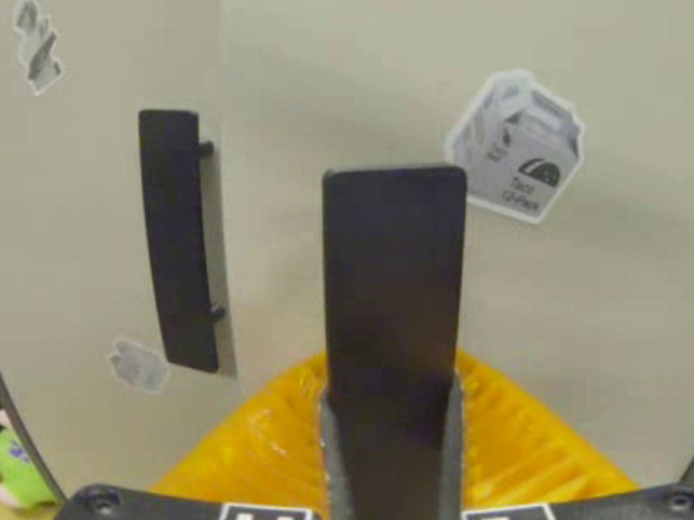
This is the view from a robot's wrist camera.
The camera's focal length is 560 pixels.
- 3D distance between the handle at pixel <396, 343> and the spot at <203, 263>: 147 mm
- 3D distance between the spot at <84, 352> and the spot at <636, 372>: 332 mm
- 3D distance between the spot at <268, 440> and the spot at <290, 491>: 19 mm
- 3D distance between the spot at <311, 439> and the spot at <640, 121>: 179 mm
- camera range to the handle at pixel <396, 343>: 129 mm
